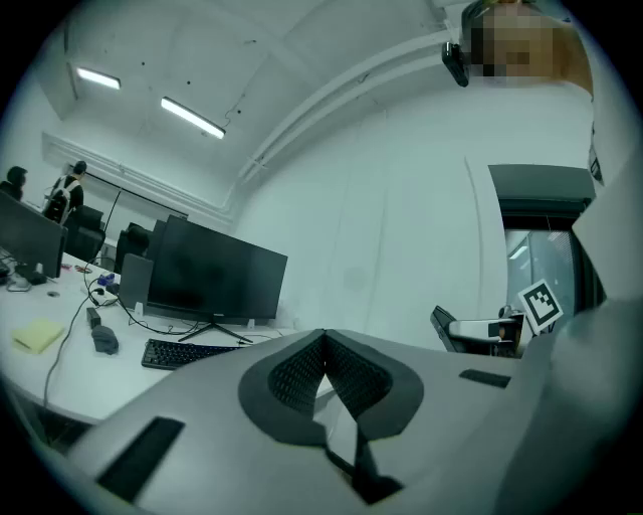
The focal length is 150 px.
depth from camera for the spot at [315, 181]

About 1.45 metres.

Could you estimate how far the spot at [208, 317] is from the camera?

About 0.61 metres.

When you look at this photo, can you tell me which of the two, the spot at [319, 143] or the spot at [240, 242], is positioned farther away from the camera that took it?

The spot at [319, 143].

